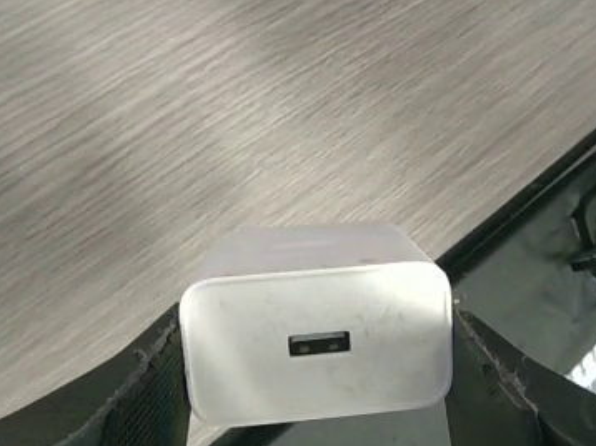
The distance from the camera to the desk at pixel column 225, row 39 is 25.8 centimetres.
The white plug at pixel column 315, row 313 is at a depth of 12.8 centimetres.
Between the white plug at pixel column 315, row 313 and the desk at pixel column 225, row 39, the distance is 16.1 centimetres.
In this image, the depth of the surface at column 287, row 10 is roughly 26.8 centimetres.
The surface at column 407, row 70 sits 30.0 centimetres from the camera.
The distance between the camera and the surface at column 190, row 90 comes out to 25.5 centimetres.
